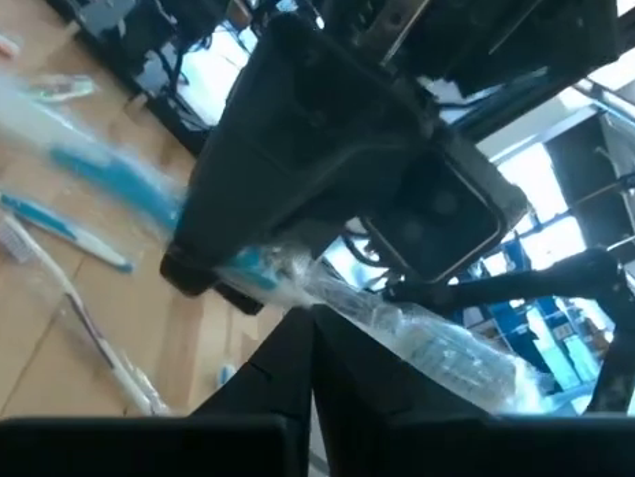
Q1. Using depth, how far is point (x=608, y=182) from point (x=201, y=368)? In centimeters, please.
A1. 503 cm.

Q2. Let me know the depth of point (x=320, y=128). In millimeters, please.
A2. 134 mm.

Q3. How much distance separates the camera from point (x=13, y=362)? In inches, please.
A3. 10 in.

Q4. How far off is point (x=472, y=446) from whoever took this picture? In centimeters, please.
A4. 4 cm.

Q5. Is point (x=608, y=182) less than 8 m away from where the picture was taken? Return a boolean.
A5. True

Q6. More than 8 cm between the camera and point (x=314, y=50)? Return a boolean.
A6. True

